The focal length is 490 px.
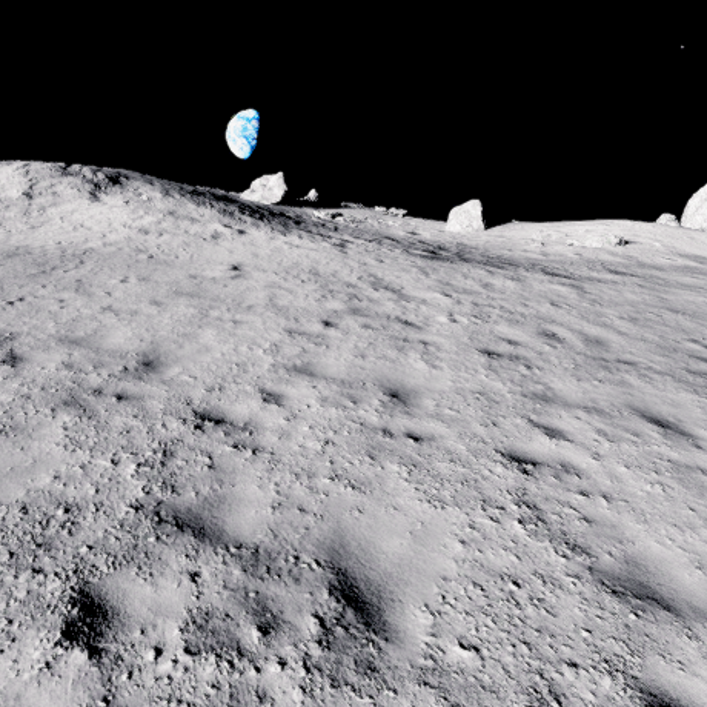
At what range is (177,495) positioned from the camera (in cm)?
498

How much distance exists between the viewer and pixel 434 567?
4.21 meters

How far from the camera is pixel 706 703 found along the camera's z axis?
121 inches

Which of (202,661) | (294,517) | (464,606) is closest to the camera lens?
(202,661)

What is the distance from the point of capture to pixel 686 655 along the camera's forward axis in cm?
343

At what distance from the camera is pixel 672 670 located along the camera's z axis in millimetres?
3308

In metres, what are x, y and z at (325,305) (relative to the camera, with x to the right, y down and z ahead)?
(-0.70, -1.22, 12.92)

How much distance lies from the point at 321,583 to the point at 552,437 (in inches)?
163

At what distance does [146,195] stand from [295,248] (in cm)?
1122

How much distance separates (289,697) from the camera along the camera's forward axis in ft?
9.97

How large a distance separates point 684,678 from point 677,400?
19.6ft

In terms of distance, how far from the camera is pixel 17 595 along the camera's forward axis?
3672mm

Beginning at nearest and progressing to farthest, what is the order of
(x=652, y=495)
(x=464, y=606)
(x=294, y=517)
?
(x=464, y=606) < (x=294, y=517) < (x=652, y=495)

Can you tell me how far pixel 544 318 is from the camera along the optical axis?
12706 millimetres

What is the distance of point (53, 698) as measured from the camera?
2954mm

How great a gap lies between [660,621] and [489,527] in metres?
1.59

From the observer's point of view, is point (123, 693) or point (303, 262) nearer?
point (123, 693)

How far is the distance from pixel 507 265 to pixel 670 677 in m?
20.1

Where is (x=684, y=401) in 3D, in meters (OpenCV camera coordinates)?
(5.67, 0.83, 8.03)

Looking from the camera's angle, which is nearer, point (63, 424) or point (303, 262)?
point (63, 424)

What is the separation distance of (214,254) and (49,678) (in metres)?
17.0

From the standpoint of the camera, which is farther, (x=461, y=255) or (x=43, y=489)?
(x=461, y=255)

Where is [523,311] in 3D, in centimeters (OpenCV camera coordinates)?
(470, -114, 1336)
